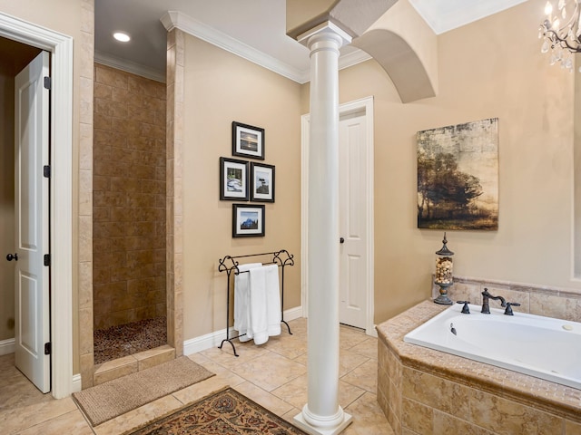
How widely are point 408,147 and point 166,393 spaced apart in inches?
112

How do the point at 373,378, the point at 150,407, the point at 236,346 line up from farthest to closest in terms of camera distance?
the point at 236,346 > the point at 373,378 > the point at 150,407

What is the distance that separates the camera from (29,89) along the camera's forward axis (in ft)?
7.89

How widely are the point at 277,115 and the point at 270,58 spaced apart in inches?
23.2

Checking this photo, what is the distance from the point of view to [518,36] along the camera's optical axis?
2.57 m

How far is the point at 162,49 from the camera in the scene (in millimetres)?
3354

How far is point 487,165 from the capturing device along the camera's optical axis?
270 centimetres

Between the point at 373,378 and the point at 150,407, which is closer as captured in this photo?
the point at 150,407

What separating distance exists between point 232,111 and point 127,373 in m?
2.44

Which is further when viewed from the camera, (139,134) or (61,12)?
(139,134)

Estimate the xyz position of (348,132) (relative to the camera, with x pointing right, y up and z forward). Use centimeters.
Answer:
(63, 93, 370)

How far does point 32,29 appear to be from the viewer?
6.88 ft

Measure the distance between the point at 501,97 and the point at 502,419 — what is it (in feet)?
7.50

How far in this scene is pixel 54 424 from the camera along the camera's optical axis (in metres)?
1.95

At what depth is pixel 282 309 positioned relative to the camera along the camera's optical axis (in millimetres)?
3744

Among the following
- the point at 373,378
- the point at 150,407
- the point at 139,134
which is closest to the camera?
the point at 150,407

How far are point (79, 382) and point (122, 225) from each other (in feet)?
5.54

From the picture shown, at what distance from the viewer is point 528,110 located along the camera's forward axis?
253 centimetres

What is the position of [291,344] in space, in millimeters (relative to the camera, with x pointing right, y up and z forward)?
(13, -1207, 3191)

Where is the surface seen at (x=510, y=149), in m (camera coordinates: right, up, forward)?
(1.71, 0.53, 2.61)

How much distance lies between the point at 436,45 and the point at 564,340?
248cm

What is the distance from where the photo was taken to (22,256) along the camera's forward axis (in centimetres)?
251

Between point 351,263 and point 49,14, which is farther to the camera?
point 351,263
